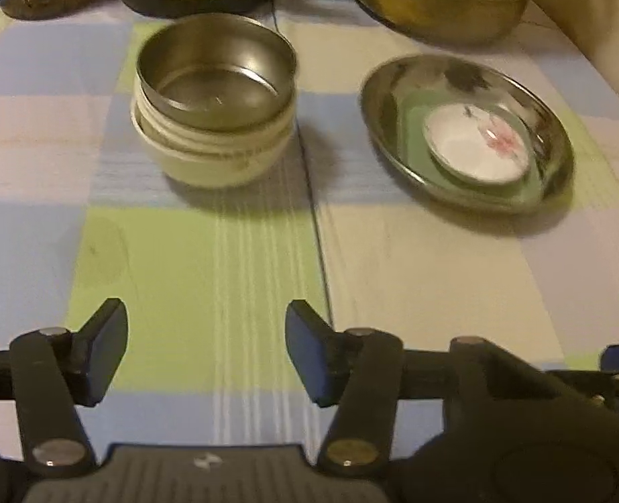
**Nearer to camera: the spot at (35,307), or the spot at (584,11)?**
The spot at (35,307)

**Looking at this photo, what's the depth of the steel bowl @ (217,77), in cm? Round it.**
37 cm

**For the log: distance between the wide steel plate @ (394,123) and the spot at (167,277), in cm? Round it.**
24 cm

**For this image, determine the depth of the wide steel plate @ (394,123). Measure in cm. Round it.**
44 cm

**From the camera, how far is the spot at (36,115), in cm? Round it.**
41 cm

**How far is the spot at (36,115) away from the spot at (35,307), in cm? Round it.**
22 cm

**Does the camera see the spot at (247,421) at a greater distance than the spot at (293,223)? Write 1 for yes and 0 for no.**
0

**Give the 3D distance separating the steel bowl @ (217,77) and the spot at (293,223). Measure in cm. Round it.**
13 cm

